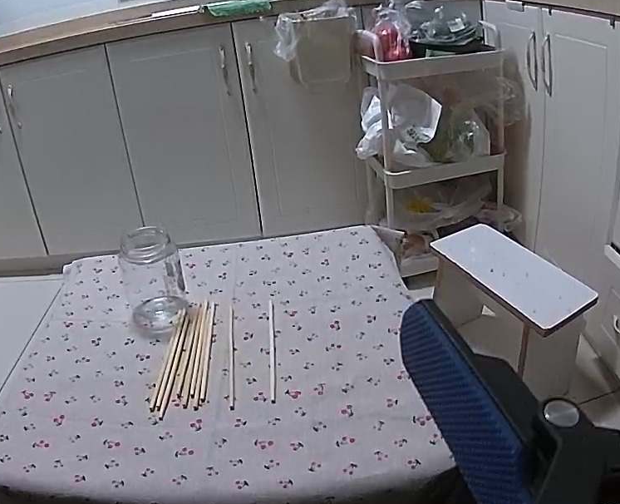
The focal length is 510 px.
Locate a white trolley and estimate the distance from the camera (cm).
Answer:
(430, 142), 124.2 cm

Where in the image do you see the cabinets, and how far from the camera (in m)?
[180, 126], 1.407 m

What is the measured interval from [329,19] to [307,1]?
5.12 inches

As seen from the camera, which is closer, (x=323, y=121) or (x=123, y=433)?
(x=123, y=433)

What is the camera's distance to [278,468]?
0.453m

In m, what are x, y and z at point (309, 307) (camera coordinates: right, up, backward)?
(0.001, -0.074, -0.688)

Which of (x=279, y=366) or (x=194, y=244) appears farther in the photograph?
(x=194, y=244)

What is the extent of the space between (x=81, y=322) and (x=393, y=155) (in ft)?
2.790

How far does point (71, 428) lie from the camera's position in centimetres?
49.3

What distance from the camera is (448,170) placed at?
4.166ft

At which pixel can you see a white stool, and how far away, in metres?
(513, 289), 0.934 metres

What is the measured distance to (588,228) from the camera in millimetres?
1021

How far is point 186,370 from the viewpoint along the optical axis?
0.587m

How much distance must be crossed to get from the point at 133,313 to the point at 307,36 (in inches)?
33.01

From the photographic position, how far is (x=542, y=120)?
115.5 cm

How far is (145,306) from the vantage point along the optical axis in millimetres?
659

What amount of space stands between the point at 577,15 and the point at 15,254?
1.802 meters

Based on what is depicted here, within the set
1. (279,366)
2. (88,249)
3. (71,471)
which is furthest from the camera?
(88,249)

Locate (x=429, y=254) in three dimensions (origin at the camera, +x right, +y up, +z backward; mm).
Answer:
(327, -15, -1380)

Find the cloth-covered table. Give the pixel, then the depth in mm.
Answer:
(214, 457), 468 mm

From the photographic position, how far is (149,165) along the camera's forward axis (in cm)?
146.1
